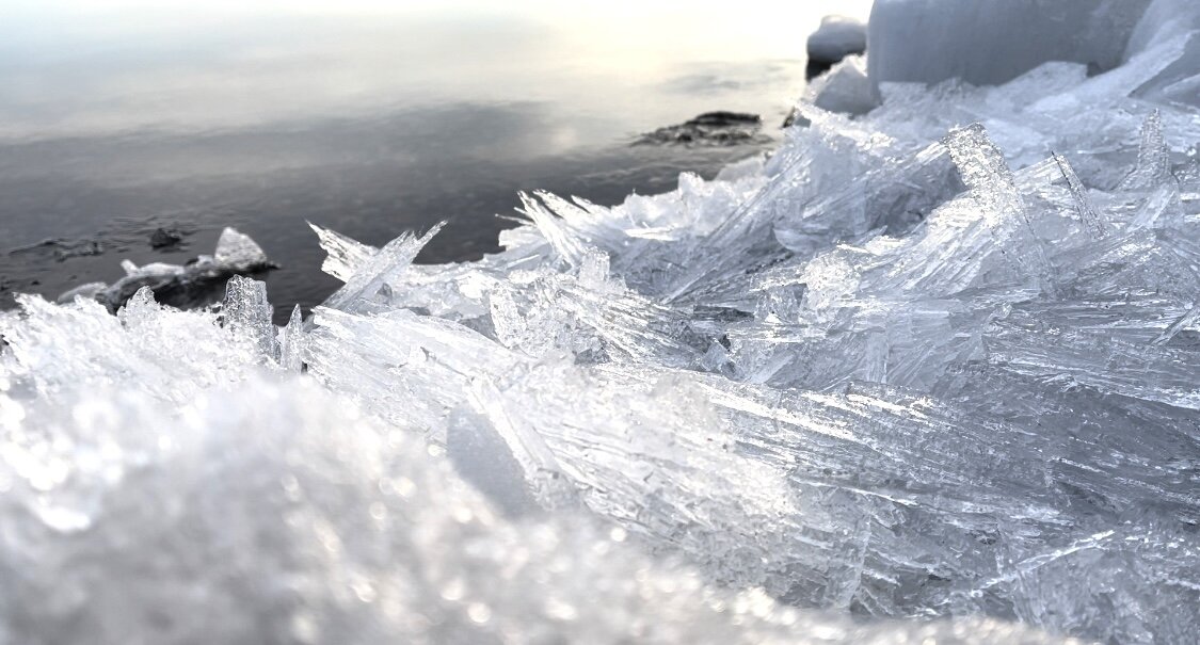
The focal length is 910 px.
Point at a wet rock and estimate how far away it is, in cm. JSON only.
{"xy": [182, 276], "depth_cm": 167.4}
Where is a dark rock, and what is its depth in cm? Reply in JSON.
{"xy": [709, 131], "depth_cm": 276.9}
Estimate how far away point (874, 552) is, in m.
0.600
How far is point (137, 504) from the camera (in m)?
0.458
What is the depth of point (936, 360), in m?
0.687
